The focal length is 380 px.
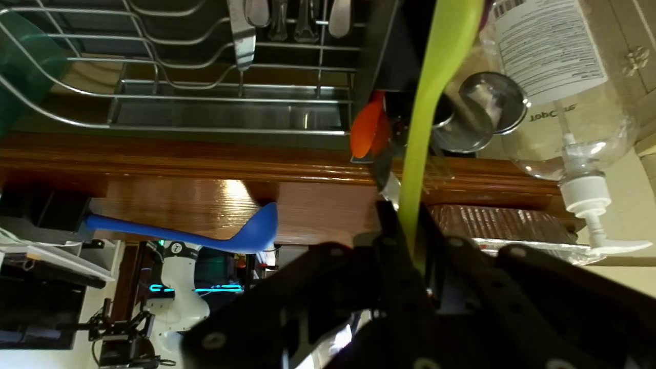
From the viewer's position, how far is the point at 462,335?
0.287 ft

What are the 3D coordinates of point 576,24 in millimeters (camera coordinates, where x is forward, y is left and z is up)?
(321, -210, 138)

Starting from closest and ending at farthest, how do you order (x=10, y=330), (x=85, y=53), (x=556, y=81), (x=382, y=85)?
1. (x=382, y=85)
2. (x=556, y=81)
3. (x=85, y=53)
4. (x=10, y=330)

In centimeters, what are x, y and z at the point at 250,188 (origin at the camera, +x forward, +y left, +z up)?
(43.9, 9.4, -0.3)

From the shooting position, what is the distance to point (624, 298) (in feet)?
0.32

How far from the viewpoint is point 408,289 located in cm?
9.4

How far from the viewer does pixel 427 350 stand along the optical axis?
0.236 ft

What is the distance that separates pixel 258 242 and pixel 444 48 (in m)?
0.36

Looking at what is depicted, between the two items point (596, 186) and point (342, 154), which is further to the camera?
point (342, 154)

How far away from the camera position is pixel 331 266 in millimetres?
111

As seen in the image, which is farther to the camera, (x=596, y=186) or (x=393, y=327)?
(x=596, y=186)

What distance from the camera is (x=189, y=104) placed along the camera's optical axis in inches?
15.91

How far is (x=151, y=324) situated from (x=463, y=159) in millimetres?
996

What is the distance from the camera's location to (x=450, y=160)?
0.46m

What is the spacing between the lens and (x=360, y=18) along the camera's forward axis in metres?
0.35

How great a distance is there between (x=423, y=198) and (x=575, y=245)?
18.9 centimetres

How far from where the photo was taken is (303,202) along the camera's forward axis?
0.48m

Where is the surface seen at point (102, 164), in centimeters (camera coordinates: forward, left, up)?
(39.2, 23.8, 2.2)

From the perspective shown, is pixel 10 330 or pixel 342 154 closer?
pixel 342 154

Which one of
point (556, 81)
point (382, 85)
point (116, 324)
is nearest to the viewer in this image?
point (382, 85)

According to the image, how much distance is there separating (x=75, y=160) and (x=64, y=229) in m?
0.08

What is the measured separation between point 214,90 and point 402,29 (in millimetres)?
249

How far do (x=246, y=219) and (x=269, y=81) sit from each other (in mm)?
204
